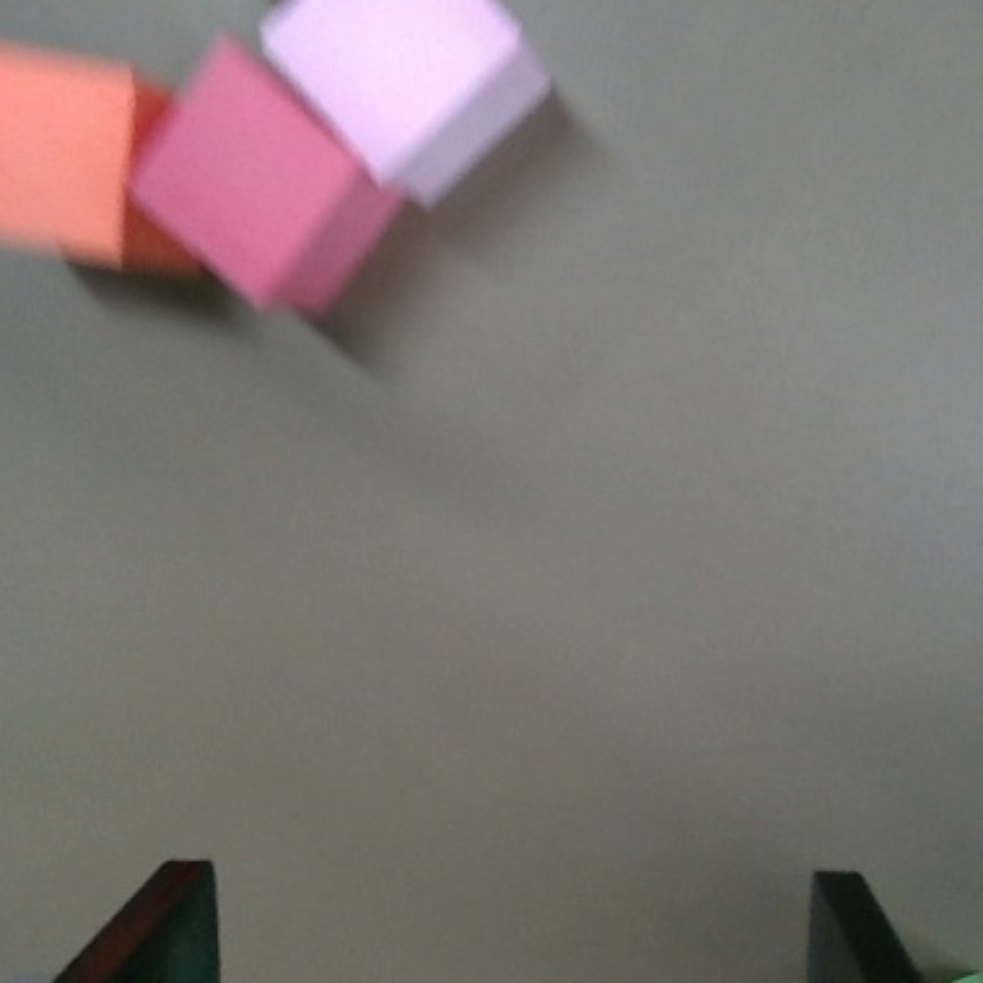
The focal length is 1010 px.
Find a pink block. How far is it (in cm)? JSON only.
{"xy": [239, 172], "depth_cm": 32.7}
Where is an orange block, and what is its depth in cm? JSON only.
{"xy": [55, 125], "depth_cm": 33.1}
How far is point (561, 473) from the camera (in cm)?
39.2
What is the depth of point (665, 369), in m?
0.380
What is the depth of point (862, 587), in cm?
38.6
